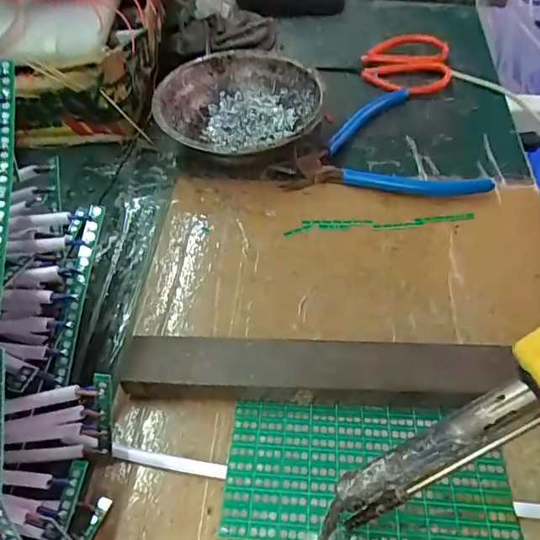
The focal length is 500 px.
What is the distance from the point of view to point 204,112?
0.41 m

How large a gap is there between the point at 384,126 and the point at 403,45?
0.11 m

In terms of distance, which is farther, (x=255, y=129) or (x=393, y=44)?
(x=393, y=44)

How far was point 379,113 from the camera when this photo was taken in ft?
1.37

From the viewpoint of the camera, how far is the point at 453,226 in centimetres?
33.4

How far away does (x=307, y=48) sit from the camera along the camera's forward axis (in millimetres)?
484

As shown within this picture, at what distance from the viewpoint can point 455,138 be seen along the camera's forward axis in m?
0.39

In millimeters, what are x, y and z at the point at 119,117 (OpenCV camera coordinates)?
(-116, -118, 388)

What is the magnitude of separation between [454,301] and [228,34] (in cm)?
33.9

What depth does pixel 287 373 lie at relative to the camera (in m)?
0.25

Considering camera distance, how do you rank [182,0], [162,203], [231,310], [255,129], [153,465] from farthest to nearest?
[182,0] > [255,129] > [162,203] > [231,310] > [153,465]

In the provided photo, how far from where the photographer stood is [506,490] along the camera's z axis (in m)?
0.23

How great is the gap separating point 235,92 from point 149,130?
0.08m

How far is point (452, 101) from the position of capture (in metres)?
0.43

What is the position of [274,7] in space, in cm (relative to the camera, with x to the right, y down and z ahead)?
(0.5, -27.0, 51.6)

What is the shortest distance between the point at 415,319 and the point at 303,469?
11.0 cm

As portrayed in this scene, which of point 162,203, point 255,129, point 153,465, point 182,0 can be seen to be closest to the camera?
point 153,465

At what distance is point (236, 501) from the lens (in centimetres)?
22.6

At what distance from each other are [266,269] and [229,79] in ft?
0.62

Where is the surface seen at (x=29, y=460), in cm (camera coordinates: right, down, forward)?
(-11.4, 9.0, 23.7)

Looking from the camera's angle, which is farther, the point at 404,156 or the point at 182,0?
the point at 182,0

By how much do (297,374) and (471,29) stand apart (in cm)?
46.2
